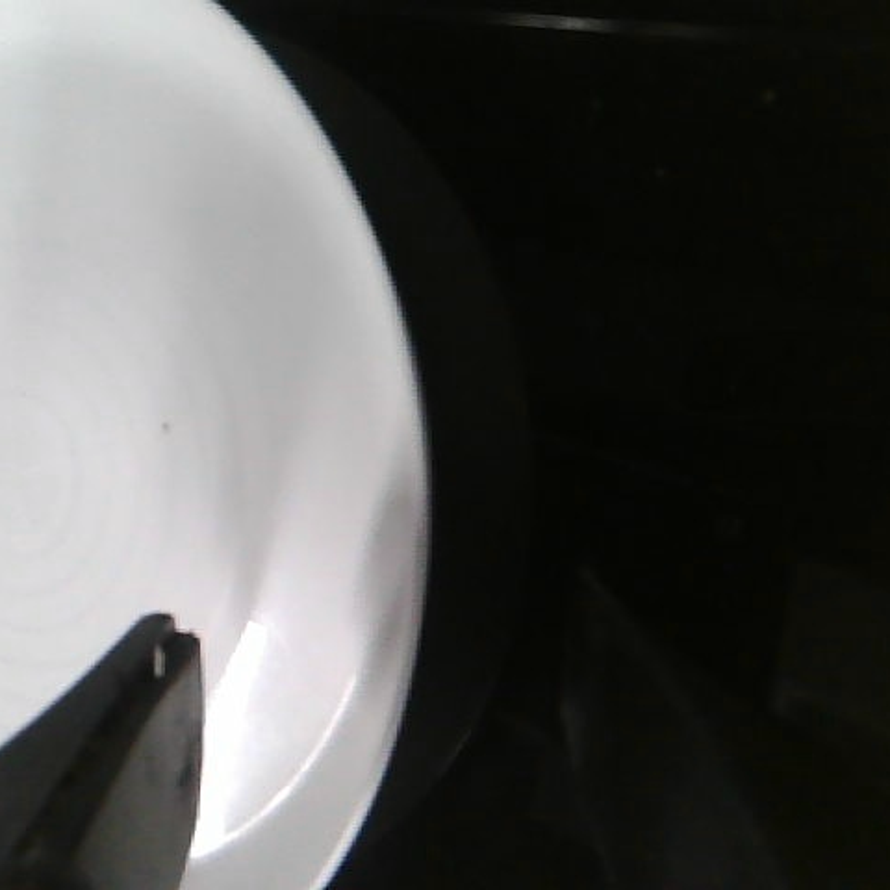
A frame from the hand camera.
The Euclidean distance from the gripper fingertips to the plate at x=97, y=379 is 3 inches.
